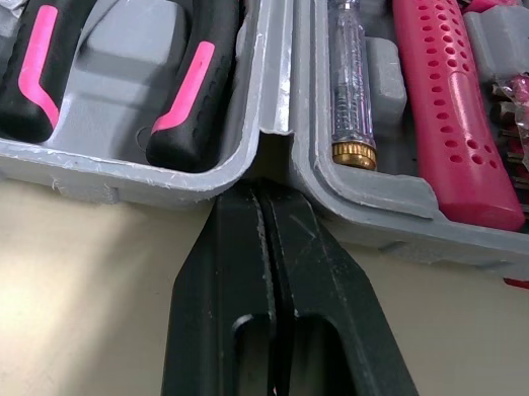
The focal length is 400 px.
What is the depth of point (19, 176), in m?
0.083
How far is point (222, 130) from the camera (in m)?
0.090
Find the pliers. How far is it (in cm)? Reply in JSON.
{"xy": [208, 33], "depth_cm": 9.5}
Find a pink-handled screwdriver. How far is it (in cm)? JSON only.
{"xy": [455, 92], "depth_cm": 10.0}
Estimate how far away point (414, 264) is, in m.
0.102
